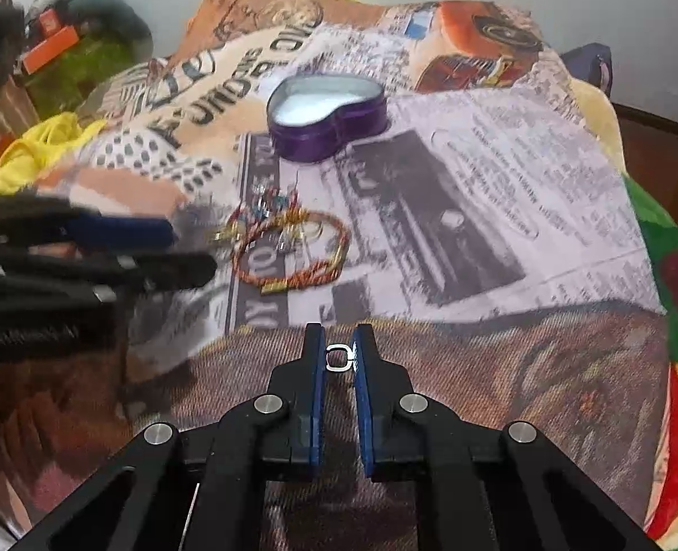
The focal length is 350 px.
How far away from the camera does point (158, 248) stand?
6.83 inches

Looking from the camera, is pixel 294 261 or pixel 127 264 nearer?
pixel 127 264

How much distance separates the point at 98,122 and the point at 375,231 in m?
0.671

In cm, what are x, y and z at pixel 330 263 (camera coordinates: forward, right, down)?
(17.4, -0.4, -0.6)

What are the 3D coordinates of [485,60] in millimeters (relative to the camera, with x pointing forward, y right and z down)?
(344, 182, -259)

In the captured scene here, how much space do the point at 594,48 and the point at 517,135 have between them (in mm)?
1275

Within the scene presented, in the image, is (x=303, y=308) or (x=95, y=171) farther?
(x=95, y=171)

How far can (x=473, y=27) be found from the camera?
1.663ft

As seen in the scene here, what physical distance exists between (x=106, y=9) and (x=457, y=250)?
1802 mm

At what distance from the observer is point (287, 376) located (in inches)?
3.58

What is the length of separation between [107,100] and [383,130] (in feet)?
3.538

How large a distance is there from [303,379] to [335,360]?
0.143 feet

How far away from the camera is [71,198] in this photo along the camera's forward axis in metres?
0.190

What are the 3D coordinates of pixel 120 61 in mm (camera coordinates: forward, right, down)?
(1255, -1090, -1042)

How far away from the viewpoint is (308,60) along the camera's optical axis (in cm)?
32.2

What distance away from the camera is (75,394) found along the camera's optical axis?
114 millimetres

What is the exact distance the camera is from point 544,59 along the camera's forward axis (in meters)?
0.426

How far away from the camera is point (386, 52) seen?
13.16 inches

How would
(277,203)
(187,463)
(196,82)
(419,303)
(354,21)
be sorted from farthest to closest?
(354,21)
(196,82)
(277,203)
(419,303)
(187,463)

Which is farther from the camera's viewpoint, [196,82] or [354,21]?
[354,21]

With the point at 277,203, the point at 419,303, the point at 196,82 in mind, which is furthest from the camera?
the point at 196,82

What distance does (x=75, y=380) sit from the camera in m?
0.118

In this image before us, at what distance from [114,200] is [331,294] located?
0.503ft
